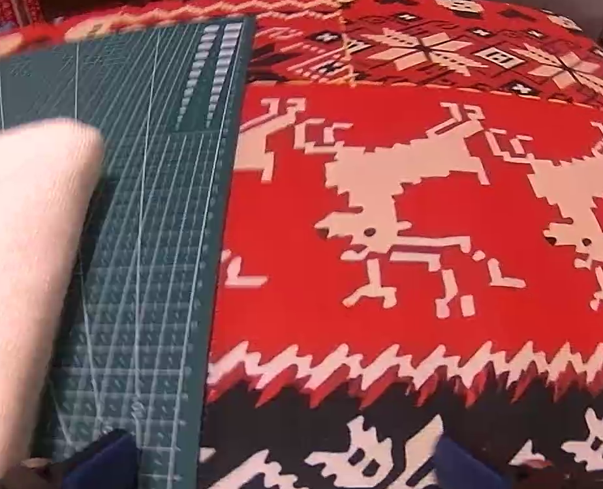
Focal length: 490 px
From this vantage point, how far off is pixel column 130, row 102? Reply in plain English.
Somewhere near 30.2 centimeters.
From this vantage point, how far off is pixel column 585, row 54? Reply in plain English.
Somewhere near 37.2 centimeters.
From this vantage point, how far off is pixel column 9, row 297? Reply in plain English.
Somewhere near 15.2 centimeters.
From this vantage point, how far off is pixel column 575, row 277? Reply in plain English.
Somewhere near 19.8 centimeters.
